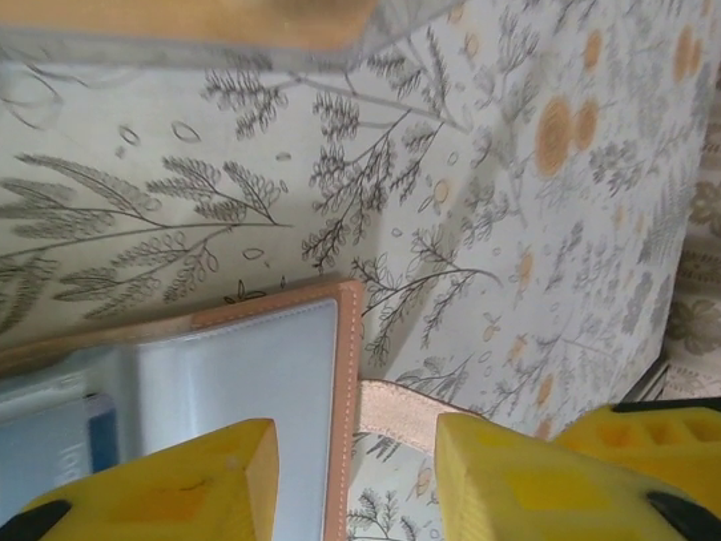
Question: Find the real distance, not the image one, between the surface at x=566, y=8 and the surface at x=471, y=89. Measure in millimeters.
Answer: 84

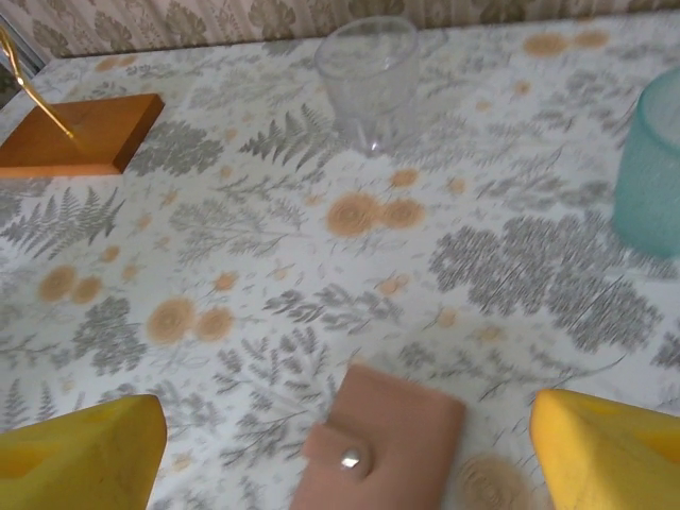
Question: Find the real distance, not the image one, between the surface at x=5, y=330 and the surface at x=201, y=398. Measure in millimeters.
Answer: 227

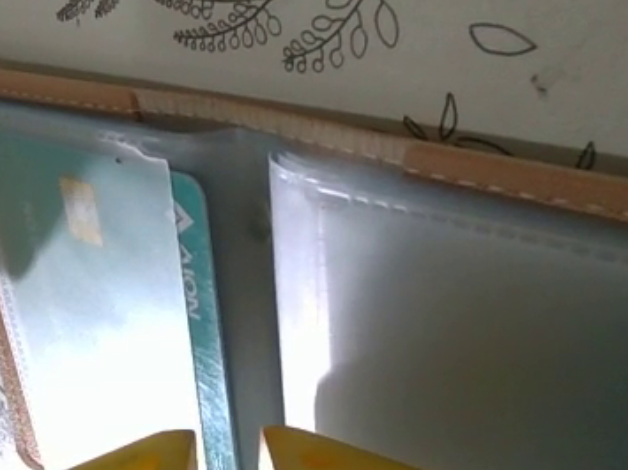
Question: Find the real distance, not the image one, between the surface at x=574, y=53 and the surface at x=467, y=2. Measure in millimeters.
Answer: 11

